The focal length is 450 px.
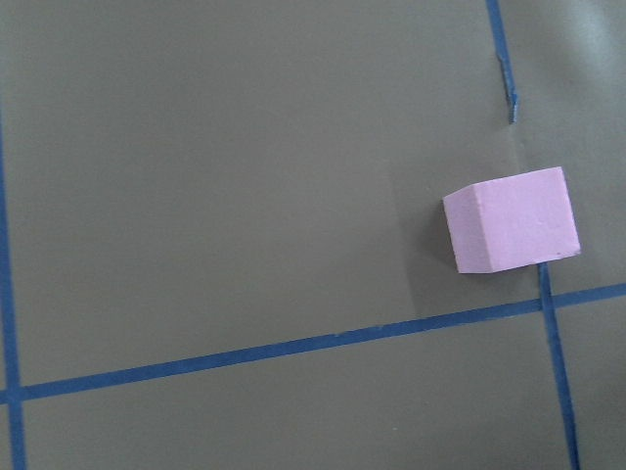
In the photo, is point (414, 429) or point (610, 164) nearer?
point (414, 429)

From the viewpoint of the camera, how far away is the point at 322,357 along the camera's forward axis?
0.343 meters

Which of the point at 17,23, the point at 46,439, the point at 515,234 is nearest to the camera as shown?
the point at 515,234

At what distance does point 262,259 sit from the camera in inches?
13.65

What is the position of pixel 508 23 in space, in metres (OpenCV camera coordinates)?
(0.161, -0.176, 0.374)

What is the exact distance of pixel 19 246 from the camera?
0.337m

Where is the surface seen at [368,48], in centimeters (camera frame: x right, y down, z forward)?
(4.4, -15.2, 36.6)

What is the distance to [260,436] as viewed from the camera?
33.5 cm

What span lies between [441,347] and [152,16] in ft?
1.127

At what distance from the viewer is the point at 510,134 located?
0.367 m

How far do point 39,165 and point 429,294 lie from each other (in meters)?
0.313

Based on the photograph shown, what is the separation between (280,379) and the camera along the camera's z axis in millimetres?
340

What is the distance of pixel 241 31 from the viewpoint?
361 mm

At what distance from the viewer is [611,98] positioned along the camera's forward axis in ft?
1.227

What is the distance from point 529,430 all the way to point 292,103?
31.3 centimetres

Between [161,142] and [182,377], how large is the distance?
0.178m

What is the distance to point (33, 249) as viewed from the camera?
337 millimetres

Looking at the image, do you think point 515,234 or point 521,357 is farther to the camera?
point 521,357

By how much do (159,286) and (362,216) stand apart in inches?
6.40

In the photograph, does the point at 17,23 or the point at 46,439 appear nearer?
the point at 46,439

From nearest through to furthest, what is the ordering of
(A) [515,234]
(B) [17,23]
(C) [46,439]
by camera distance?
(A) [515,234], (C) [46,439], (B) [17,23]

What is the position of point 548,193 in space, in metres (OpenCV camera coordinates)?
(0.157, -0.029, 0.302)

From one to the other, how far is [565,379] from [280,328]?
22.6cm
